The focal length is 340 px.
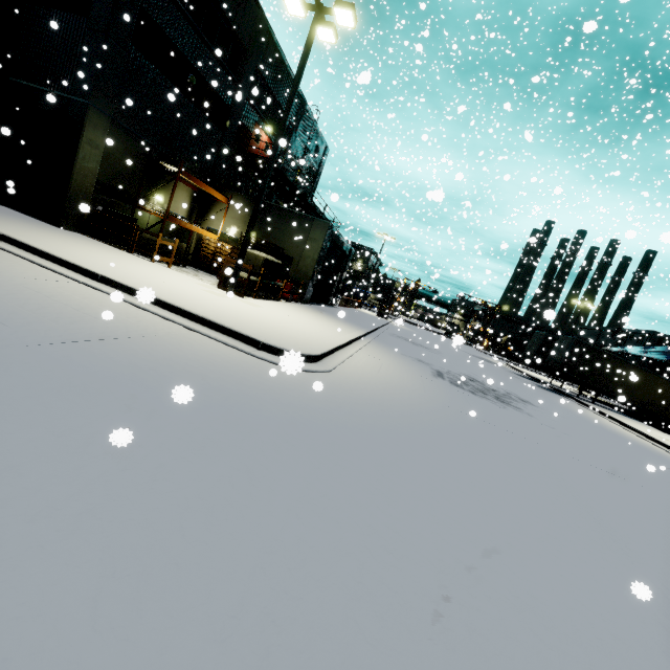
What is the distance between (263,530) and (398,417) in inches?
163

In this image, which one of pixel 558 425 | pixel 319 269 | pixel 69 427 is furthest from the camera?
pixel 319 269

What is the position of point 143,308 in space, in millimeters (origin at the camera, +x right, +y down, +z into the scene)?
(-4061, -567, 7121)

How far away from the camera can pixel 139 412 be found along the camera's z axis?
132 inches

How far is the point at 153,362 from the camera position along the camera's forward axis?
4.66 metres

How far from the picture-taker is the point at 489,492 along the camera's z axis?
4.48 metres

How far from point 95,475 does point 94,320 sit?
3.95 meters

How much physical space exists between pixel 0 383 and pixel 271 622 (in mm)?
3145

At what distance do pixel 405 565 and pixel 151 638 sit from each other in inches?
71.4

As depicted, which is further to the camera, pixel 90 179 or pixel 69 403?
pixel 90 179

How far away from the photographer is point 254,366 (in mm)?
6086

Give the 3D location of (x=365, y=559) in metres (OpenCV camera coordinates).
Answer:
(0.24, 1.72, 2.56)

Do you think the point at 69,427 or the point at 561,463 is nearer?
the point at 69,427

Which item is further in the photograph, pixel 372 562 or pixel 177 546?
pixel 372 562

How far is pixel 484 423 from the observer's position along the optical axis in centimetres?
820

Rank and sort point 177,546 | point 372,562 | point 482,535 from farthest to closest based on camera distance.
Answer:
1. point 482,535
2. point 372,562
3. point 177,546

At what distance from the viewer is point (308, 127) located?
2991 cm

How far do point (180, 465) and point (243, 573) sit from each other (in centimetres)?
111

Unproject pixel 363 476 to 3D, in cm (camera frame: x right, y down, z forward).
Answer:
(32, 157, 371)

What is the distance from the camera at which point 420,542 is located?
9.77ft

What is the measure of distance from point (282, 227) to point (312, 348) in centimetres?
1388

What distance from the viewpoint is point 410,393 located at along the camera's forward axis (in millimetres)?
8523

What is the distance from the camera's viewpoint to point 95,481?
7.72 feet
